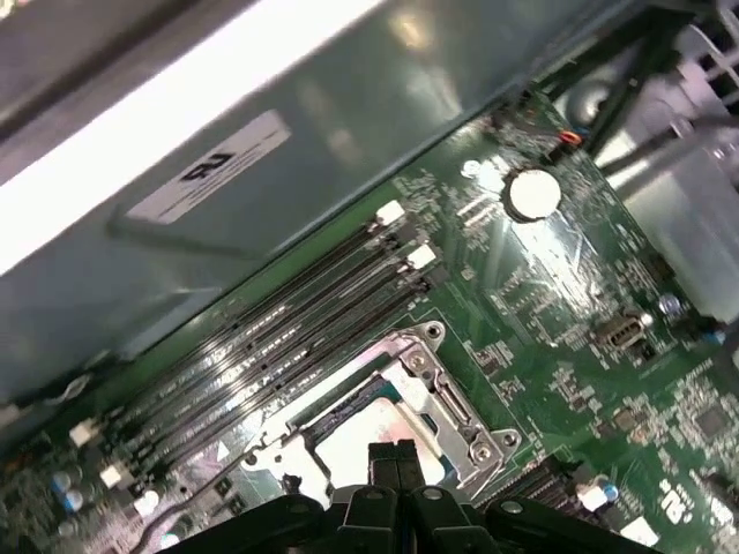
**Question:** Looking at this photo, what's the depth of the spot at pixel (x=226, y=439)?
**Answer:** 193 millimeters

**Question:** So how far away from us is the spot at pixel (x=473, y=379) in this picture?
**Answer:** 192 millimeters

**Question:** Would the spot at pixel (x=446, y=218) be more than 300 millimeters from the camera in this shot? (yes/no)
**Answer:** no

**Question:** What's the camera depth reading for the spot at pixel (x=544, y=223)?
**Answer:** 191 millimeters

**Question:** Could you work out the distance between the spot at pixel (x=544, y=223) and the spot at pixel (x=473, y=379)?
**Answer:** 72 millimeters

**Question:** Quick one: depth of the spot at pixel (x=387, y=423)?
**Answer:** 185 millimeters

